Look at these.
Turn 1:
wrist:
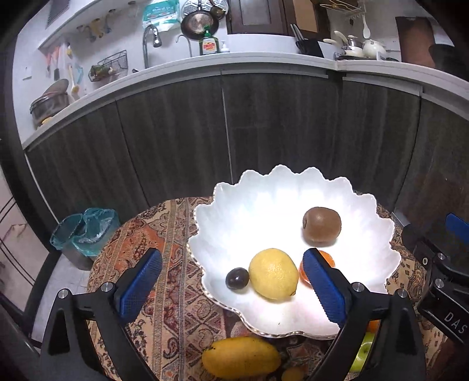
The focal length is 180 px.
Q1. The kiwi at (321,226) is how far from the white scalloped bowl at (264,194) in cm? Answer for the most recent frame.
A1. 12.4

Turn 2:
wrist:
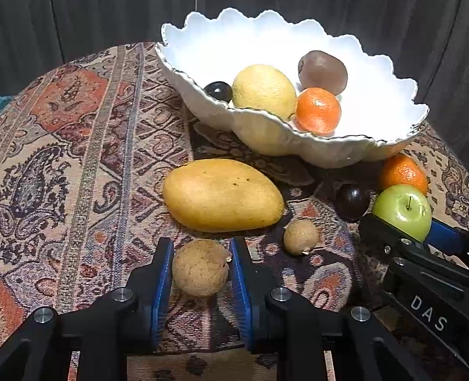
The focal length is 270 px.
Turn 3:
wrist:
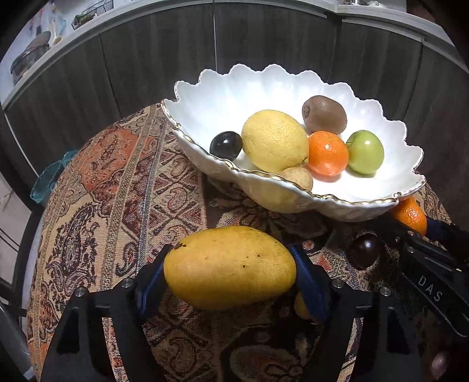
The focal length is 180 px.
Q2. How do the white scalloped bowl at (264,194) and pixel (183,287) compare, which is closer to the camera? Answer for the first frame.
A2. pixel (183,287)

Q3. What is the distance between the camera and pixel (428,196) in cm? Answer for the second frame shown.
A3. 21.7

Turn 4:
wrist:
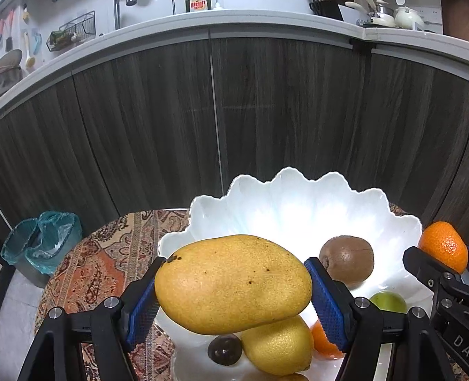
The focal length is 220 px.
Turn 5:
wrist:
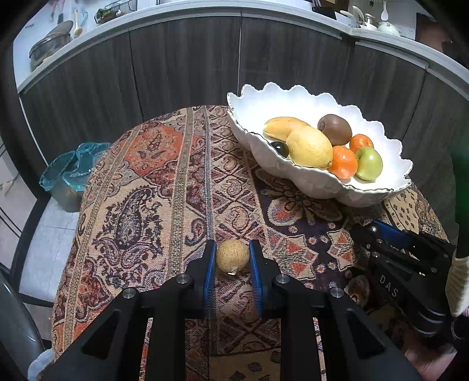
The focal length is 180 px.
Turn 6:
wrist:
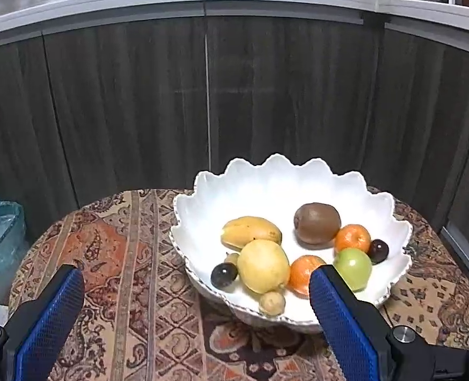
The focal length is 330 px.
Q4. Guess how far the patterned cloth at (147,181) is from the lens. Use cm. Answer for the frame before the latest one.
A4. 20.0

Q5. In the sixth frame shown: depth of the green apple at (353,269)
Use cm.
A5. 32.7

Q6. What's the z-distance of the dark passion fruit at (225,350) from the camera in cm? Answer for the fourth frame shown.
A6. 12.7

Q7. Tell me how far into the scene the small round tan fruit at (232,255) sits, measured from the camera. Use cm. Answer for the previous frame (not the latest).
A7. 10.7

